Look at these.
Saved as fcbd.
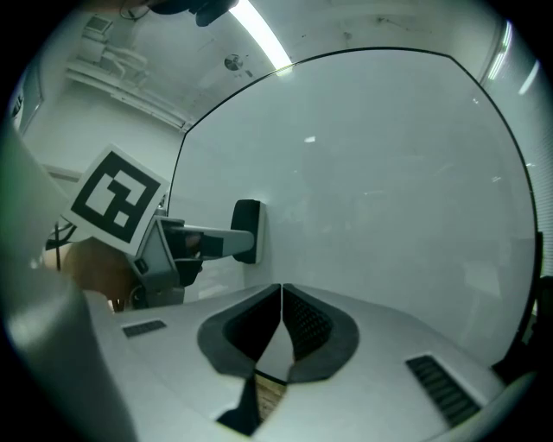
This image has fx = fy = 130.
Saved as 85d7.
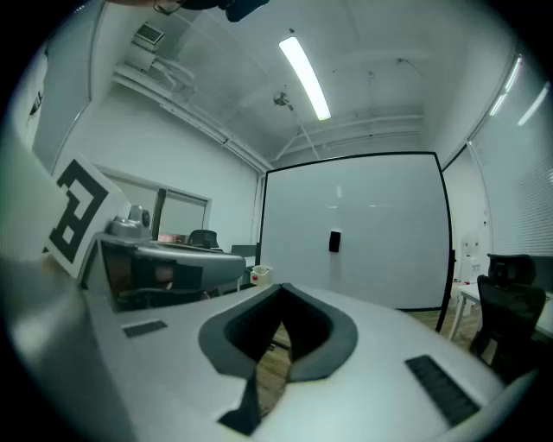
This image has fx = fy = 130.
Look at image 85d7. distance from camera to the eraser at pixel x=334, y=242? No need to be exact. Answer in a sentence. The eraser at pixel x=334, y=242 sits about 659 mm away.
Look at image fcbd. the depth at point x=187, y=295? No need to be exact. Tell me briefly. About 351 mm.
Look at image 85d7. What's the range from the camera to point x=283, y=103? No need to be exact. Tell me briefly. Around 1294 mm.
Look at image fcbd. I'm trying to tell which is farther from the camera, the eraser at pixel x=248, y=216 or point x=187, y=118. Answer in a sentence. It's point x=187, y=118.
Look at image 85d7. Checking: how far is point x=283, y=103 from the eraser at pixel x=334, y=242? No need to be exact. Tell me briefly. Estimated: 1699 mm.
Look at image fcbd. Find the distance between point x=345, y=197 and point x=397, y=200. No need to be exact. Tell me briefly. Close to 75 mm.
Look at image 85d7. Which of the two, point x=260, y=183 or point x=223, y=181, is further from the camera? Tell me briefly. Point x=260, y=183, I'd say.
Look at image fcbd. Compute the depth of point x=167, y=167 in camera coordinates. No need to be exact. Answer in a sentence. It's about 1576 mm away.
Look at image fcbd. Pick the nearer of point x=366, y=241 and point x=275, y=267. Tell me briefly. Point x=366, y=241, it seems.
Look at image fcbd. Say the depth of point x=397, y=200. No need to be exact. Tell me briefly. Roughly 143 mm.
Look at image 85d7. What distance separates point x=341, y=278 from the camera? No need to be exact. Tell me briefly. 611 mm, roughly.
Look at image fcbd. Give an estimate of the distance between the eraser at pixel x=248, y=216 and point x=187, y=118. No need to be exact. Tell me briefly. Around 2257 mm, point to point.
